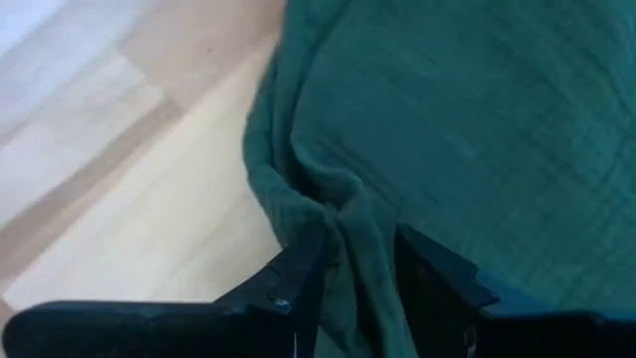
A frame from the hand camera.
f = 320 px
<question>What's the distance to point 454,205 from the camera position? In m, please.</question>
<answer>0.142 metres</answer>
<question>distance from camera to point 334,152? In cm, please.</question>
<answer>14.0 centimetres</answer>
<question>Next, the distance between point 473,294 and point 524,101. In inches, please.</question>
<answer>5.0 inches</answer>
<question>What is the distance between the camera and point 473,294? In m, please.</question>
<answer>0.061 metres</answer>
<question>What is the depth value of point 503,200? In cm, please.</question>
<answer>14.5 centimetres</answer>
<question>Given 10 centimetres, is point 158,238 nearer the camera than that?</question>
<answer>no</answer>
